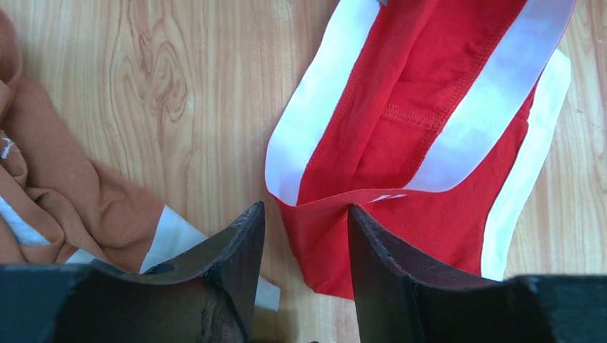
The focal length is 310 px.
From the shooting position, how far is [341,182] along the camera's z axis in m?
0.174

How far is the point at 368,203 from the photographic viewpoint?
179 millimetres

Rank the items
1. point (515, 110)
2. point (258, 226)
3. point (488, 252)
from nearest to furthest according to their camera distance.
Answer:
point (258, 226)
point (515, 110)
point (488, 252)

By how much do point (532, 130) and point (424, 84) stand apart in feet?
0.277

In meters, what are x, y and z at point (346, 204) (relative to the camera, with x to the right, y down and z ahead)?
(0.020, 0.016, 0.163)

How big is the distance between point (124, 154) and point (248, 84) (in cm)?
8.0

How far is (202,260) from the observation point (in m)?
0.081

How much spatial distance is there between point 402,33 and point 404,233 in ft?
0.375

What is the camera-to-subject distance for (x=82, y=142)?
16.6cm

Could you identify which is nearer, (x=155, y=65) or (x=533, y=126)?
(x=155, y=65)

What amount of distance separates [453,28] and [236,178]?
0.494ft

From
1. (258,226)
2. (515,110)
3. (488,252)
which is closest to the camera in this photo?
(258,226)

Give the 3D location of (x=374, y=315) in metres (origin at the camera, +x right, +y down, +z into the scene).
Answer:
(0.019, 0.042, 0.092)

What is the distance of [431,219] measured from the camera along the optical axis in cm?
18.6

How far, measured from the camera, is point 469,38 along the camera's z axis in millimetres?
174

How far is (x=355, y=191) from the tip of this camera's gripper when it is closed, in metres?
0.029

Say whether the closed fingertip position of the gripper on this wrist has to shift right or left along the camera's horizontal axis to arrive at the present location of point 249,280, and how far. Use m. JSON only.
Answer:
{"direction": "left", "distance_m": 0.020}

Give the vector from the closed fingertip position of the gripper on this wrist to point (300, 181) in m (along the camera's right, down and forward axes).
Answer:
(-0.003, -0.014, 0.029)

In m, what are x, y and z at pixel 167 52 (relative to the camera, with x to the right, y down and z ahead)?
(-0.082, -0.070, 0.176)

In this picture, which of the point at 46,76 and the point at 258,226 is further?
the point at 46,76

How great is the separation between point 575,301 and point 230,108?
0.173 metres

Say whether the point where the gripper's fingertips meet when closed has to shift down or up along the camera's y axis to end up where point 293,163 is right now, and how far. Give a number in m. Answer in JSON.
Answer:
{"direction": "up", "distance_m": 0.024}

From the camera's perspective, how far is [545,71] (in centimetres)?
19.9

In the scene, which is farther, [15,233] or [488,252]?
[488,252]

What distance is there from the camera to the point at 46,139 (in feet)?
0.489

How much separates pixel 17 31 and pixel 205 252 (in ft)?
0.591

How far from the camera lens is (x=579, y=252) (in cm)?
20.9
